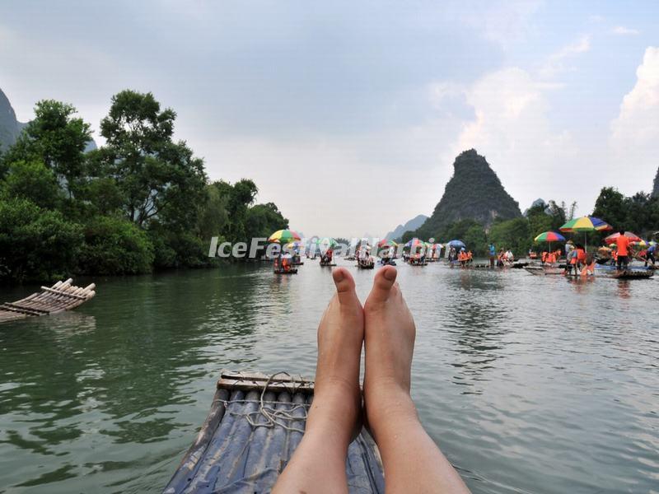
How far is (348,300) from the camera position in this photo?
2.52 m

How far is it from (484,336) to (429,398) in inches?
141

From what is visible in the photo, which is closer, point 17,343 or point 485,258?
point 17,343

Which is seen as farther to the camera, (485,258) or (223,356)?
(485,258)

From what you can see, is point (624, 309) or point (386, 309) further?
point (624, 309)

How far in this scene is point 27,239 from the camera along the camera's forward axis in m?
14.8

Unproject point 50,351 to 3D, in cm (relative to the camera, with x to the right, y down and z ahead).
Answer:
(-402, 152, 607)

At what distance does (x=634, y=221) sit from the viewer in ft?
153

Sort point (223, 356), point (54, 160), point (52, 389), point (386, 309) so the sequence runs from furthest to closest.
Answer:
point (54, 160), point (223, 356), point (52, 389), point (386, 309)

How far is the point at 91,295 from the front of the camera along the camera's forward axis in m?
10.3

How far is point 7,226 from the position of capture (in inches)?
573

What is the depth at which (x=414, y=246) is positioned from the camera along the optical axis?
49281mm

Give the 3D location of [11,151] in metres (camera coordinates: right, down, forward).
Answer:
(-16.25, -4.87, 21.55)

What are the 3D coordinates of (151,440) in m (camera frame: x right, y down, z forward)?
(-1.38, 1.50, 3.28)

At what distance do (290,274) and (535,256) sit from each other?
33.1 metres

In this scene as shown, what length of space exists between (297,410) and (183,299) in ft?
35.9

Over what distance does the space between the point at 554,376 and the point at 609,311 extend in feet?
20.8

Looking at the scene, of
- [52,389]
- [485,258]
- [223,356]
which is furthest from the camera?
[485,258]

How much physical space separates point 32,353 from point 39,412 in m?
2.64

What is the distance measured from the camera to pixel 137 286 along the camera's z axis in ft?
56.8

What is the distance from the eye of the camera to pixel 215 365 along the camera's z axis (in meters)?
5.45

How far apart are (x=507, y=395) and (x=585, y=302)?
8.97m

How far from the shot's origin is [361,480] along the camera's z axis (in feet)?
7.19
